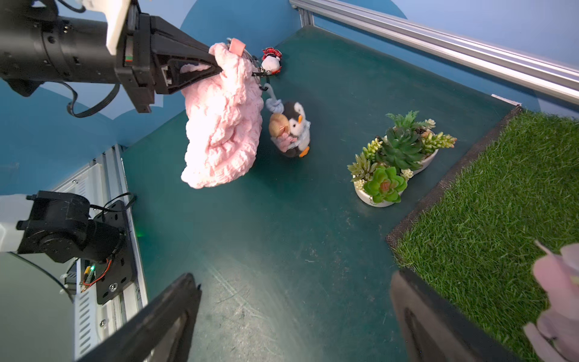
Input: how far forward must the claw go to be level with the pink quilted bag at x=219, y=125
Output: 16.5 cm
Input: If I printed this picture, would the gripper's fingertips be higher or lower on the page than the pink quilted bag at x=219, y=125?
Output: lower
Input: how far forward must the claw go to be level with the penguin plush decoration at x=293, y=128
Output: 29.6 cm
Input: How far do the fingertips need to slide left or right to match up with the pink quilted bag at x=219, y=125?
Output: left by 8.5 cm
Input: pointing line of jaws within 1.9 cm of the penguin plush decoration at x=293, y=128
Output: yes
